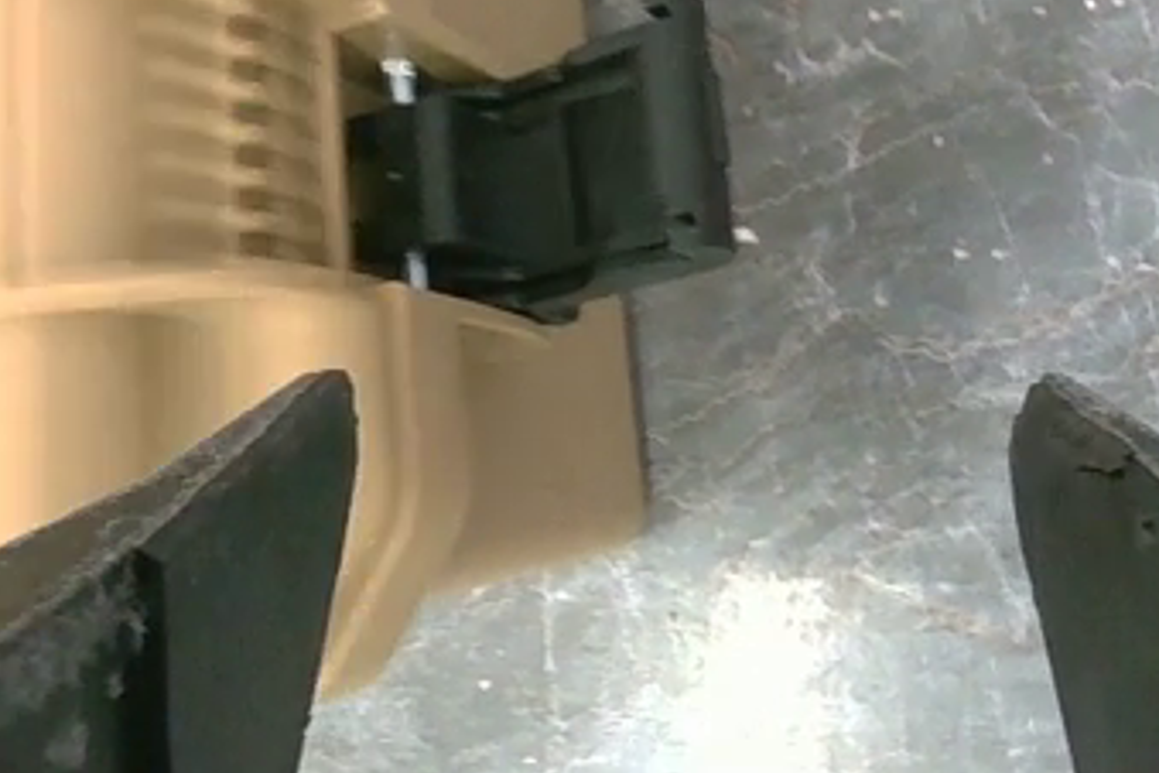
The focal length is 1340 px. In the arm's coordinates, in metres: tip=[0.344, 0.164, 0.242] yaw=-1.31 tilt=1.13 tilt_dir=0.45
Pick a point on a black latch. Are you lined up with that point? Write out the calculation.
Black latch: at (562, 186)
Going straight down, the gripper lands at: (1007, 481)
Offset right in the picture ≈ -0.067 m
Offset up in the picture ≈ 0.057 m
Picture right, in the arm's axes = (cos(yaw), sin(yaw)) = (cos(-1.31), sin(-1.31)) = (0.258, -0.966)
Picture up, in the arm's axes = (-sin(yaw), cos(yaw)) = (0.966, 0.258)
Move = offset right · picture right + offset up · picture up = -0.067 · (0.258, -0.966) + 0.057 · (0.966, 0.258) = (0.038, 0.079) m
Goal = tip + move = (0.344, 0.164) + (0.038, 0.079) = (0.382, 0.243) m
Distance to move = √(0.038² + 0.079²) = 0.088 m
Lined up (within 0.02 m)? 0.088 ≥ 0.02, so no
